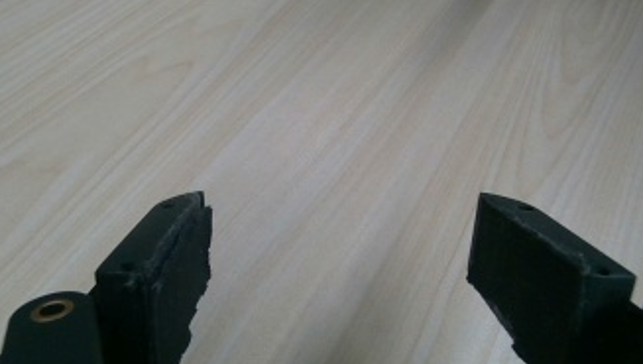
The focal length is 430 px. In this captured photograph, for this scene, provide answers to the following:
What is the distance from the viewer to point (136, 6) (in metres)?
0.236

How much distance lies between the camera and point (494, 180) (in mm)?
187

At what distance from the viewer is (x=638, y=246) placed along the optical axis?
0.173 metres

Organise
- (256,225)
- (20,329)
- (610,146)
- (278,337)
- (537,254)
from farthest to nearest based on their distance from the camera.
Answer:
(610,146) → (256,225) → (278,337) → (537,254) → (20,329)

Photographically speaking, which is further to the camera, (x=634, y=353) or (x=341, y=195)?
(x=341, y=195)

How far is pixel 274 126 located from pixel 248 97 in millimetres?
22

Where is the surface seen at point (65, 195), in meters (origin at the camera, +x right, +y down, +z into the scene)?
(-0.103, 0.006, 0.166)

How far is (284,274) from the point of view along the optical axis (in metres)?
0.156

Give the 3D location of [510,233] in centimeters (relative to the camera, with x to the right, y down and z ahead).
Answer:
(3.8, 1.0, 8.7)

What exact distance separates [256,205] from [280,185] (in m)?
0.013

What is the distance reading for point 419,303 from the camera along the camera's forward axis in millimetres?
153

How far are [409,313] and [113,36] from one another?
201 millimetres

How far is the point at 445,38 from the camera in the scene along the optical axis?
0.238m

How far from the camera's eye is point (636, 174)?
0.194 metres

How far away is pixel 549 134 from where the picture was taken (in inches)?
8.02

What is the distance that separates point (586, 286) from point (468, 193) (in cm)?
11.6

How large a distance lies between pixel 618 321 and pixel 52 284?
16.4cm

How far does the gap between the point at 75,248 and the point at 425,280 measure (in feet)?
0.431

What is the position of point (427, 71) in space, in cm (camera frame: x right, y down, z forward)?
(5.4, -5.6, 22.3)

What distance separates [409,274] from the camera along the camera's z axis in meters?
0.159

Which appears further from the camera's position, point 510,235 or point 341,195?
point 341,195

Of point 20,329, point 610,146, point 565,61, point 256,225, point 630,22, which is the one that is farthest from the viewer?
point 630,22

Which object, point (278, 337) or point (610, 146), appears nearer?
point (278, 337)
